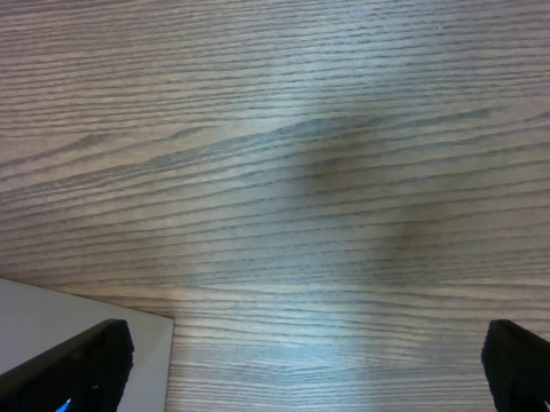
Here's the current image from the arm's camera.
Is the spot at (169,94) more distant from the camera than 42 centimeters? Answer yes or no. no
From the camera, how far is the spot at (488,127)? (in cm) 22.4 centimeters
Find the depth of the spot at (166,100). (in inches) 10.1 inches
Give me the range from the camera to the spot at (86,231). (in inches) 11.7 inches
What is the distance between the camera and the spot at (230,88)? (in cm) 24.7 centimeters
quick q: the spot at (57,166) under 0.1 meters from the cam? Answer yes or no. no
